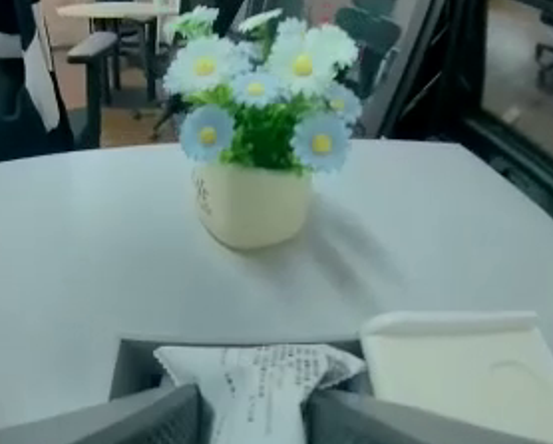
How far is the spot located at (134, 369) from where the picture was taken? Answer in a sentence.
The depth is 5.1 in.
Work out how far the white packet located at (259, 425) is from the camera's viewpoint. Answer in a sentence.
I'd say 3.9 in.
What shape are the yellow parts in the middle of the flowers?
Small and round
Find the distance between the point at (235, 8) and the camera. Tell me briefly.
Close to 62.8 in.
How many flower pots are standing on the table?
There is one flower pot on the table.
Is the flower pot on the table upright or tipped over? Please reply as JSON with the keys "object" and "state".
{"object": "flower pot", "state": "upright"}
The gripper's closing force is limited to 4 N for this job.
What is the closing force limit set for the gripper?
4 N
